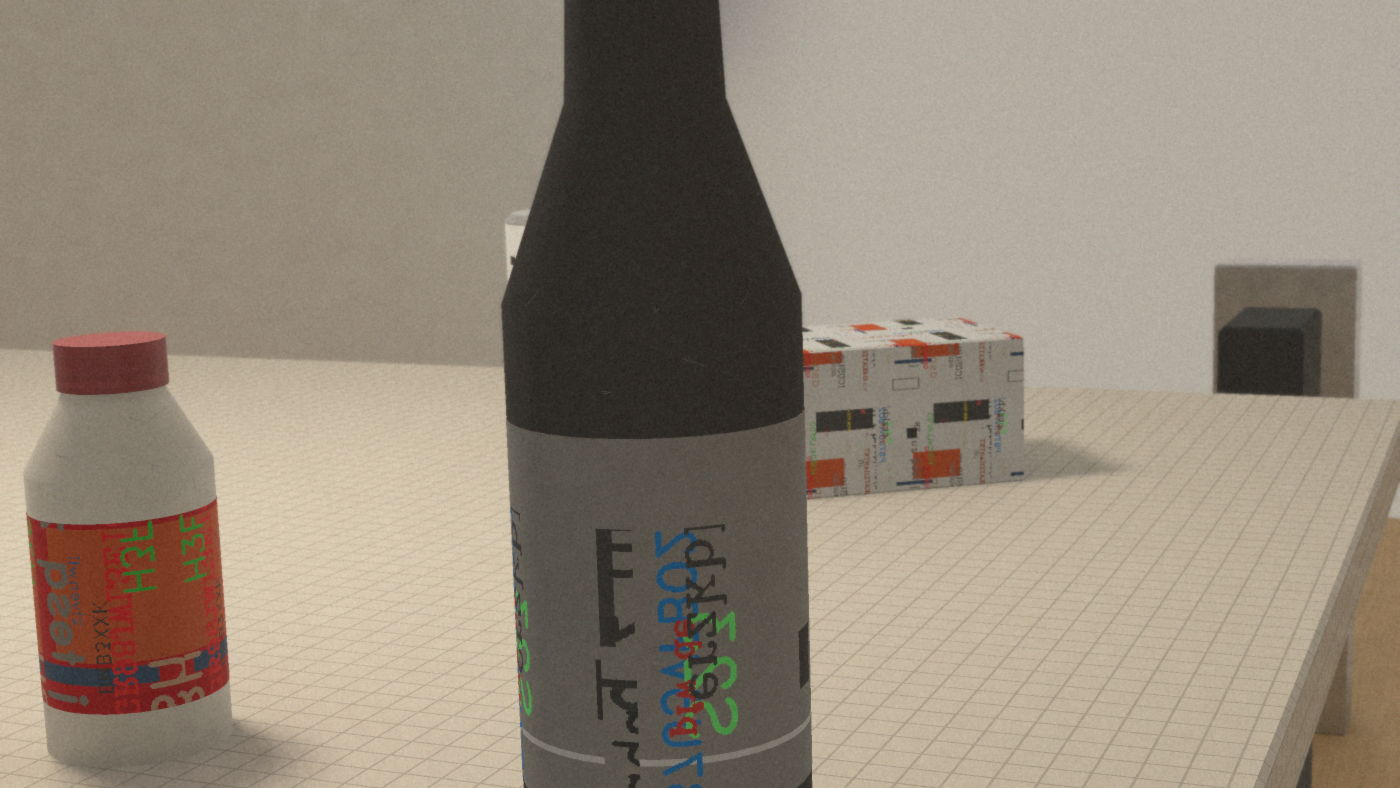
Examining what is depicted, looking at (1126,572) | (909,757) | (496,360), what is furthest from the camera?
(496,360)

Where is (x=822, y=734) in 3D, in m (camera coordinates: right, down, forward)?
(0.034, 0.094, 0.549)

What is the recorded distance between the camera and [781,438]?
385 mm

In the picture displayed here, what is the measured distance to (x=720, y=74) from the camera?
0.385 meters

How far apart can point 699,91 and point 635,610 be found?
0.100 m

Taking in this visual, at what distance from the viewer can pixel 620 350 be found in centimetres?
37.0

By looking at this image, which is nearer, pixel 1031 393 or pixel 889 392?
pixel 889 392

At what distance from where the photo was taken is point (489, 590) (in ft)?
2.331

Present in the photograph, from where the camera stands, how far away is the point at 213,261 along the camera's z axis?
445.8cm

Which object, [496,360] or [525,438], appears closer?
[525,438]

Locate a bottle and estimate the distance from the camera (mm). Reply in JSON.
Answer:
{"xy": [125, 562], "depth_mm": 531}

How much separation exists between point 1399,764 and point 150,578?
9.613 ft

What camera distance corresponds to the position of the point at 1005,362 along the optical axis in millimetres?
853

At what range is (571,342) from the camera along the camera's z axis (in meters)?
0.373

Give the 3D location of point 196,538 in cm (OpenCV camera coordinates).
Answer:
(-13.8, 3.9, 54.4)

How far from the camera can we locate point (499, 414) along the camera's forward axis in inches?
42.07

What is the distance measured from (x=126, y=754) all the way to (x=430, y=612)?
0.160 meters
